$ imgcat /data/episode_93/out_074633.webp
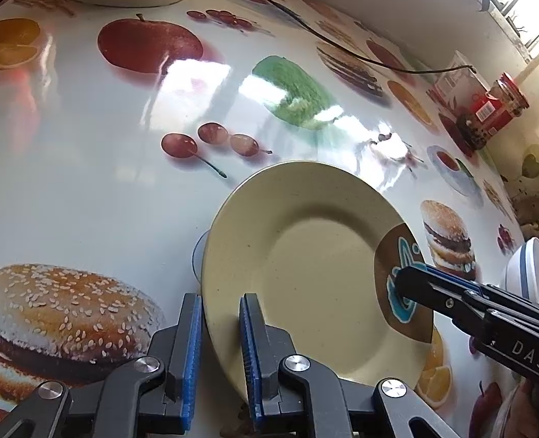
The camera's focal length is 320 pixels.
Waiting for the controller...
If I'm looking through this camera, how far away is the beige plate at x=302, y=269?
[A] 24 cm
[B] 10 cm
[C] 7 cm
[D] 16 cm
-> [D] 16 cm
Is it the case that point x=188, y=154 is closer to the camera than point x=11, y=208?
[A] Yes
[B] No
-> [B] No
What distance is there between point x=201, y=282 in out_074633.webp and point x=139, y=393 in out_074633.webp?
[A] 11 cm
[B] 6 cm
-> [B] 6 cm
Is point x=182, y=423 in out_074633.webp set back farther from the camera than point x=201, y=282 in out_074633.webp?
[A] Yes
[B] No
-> [B] No
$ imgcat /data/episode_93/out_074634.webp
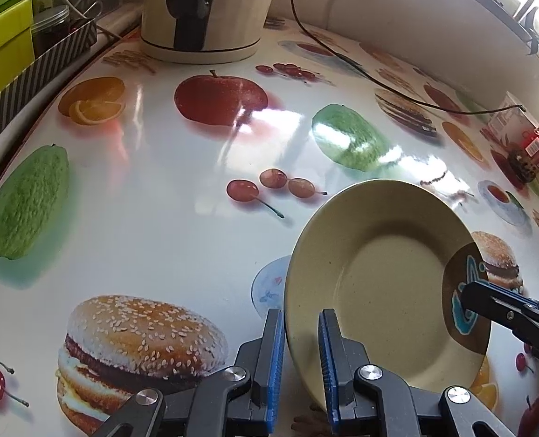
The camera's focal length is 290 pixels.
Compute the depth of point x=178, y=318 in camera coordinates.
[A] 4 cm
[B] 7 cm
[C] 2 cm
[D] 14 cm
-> [D] 14 cm
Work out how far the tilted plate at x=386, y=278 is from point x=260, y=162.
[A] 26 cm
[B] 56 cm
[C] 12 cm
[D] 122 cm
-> [C] 12 cm
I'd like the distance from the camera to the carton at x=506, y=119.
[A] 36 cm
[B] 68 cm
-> [A] 36 cm
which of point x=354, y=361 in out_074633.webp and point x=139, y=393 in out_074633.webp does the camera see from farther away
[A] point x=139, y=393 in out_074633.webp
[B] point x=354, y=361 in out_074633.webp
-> [B] point x=354, y=361 in out_074633.webp
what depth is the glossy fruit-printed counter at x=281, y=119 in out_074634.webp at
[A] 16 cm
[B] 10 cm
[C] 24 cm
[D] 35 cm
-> [C] 24 cm
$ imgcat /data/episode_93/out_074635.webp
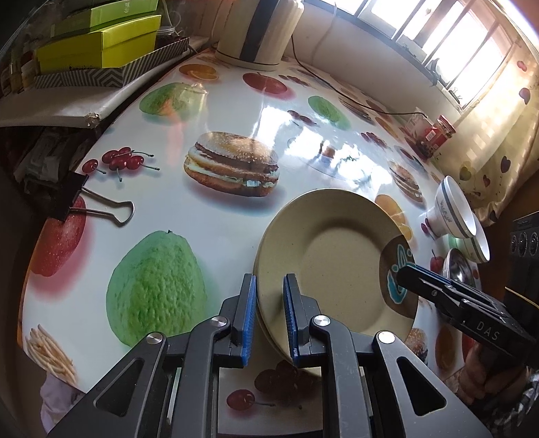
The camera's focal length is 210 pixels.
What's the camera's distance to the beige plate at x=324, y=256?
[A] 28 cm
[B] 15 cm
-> [B] 15 cm
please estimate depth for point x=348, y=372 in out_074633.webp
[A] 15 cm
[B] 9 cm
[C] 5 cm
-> [A] 15 cm
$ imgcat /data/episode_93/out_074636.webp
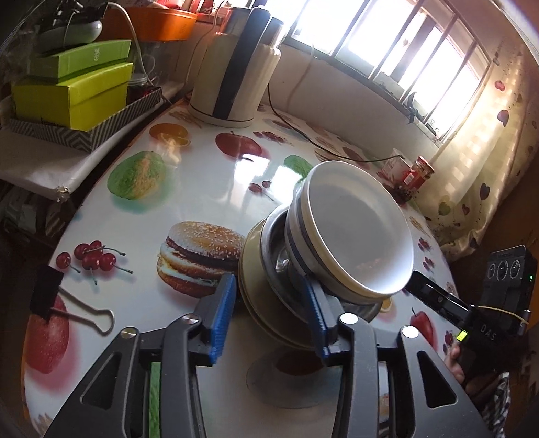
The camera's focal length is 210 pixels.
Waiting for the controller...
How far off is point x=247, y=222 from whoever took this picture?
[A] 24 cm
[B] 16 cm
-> [A] 24 cm
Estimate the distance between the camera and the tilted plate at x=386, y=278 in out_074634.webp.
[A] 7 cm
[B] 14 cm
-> [B] 14 cm
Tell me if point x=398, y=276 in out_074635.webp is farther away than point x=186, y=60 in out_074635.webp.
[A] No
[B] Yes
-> [A] No
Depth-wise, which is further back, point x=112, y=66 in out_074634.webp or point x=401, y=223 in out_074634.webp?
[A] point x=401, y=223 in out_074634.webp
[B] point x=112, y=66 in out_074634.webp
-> [B] point x=112, y=66 in out_074634.webp
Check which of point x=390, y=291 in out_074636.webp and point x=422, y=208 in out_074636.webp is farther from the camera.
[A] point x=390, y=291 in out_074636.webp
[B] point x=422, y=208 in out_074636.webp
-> [B] point x=422, y=208 in out_074636.webp
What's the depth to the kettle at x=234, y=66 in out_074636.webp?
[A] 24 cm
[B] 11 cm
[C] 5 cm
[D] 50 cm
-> [A] 24 cm
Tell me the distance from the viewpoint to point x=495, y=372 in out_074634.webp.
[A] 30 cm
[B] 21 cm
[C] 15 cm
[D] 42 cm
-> [C] 15 cm
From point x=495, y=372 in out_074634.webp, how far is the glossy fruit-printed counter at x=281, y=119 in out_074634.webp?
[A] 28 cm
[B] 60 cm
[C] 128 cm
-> [A] 28 cm
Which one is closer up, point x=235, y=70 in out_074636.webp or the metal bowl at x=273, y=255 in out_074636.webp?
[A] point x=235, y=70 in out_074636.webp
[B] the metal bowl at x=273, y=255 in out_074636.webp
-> [B] the metal bowl at x=273, y=255 in out_074636.webp
